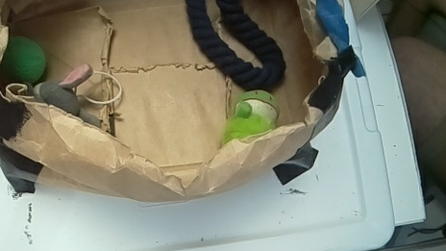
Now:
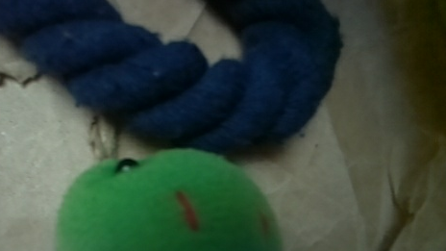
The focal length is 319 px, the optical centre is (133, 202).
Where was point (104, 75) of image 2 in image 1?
[232, 67]
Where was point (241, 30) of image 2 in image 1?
[263, 62]
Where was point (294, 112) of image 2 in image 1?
[271, 80]
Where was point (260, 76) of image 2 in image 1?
[264, 71]
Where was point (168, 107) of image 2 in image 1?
[244, 75]
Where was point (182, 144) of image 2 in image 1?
[246, 84]
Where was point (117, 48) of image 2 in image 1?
[235, 62]
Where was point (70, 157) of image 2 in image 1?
[219, 86]
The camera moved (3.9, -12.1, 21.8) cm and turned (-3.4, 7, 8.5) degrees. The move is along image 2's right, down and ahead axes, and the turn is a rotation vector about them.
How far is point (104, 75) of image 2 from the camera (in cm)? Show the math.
In image 1: (232, 67)
Lens distortion: small
Corrected for the turn = (232, 67) rotated by (3.4, -7, -8.5) degrees = (171, 38)
Parallax in x = 171 - 104 = 67 px
Pixels from centre = 171 - 133 = 38 px
Depth = (focal length * move right - pixels from centre * move ahead) / parallax = (319 * 3.9 - 38 * 21.8) / 67 = (1244.1 - 828.4) / 67 = 415.7 / 67 = 6.2 cm
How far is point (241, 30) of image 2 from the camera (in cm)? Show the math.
In image 1: (263, 62)
Lens distortion: too large to triangulate
Depth ≈ 6.8 cm
